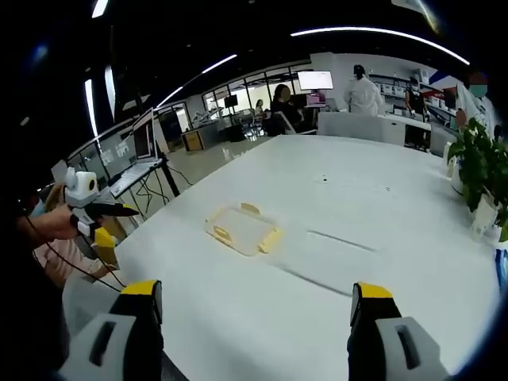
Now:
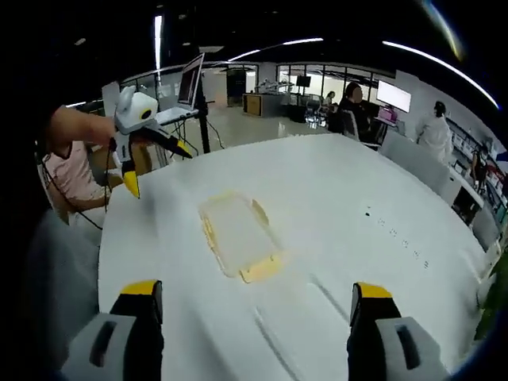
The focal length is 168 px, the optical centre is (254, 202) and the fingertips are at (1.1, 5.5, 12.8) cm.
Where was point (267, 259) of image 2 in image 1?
[272, 232]
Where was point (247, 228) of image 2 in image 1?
[246, 223]
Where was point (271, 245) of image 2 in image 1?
[269, 224]
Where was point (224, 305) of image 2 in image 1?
[258, 274]
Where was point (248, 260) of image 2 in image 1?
[259, 239]
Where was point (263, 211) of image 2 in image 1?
[253, 207]
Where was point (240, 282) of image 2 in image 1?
[261, 255]
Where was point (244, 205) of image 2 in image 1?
[235, 212]
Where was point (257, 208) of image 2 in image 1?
[247, 207]
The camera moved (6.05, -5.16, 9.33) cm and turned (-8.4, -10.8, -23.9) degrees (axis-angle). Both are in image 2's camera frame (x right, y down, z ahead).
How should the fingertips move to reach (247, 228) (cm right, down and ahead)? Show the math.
Match in image 1: (246, 223)
Lens distortion: small
Without the rotation = (246, 223) rotated by (8.4, 10.8, 23.9) degrees = (274, 200)
Parallax in y = 200 - 228 = -28 px
Pixels from centre = 200 - 202 = -2 px
Depth = (focal length · move down - pixels from centre · move ahead) / parallax = (168 · (-5.16) - (-2) · 9.33) / (-28) = (-866.88 - (-18.66)) / (-28) = -848.22 / (-28) = 30.3 cm
Right of the camera ≈ -1.4 cm
Down from the camera ≈ 4.8 cm
From the fingertips = (right, down, depth) - fingertips = (-1.4, 4.8, 30.3) - (1.1, 5.5, 12.8) = (-2.5, -0.7, 17.5) cm
Between the fingers? no
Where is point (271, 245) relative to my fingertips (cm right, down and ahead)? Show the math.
Match in image 1: (269, 224)
Lens distortion: small
Without the rotation = (269, 224) rotated by (8.4, 10.8, 23.9) degrees = (295, 211)
Parallax in y = 211 - 245 = -34 px
Pixels from centre = 211 - 202 = 9 px
Depth = (focal length · move down - pixels from centre · move ahead) / parallax = (168 · (-5.16) - 9 · 9.33) / (-34) = (-866.88 - 83.97) / (-34) = -950.85 / (-34) = 28.0 cm
Right of the camera ≈ 2.9 cm
Down from the camera ≈ 7.4 cm
From the fingertips = (right, down, depth) - fingertips = (2.9, 7.4, 28.0) - (1.1, 5.5, 12.8) = (1.8, 1.9, 15.2) cm
Between the fingers? no
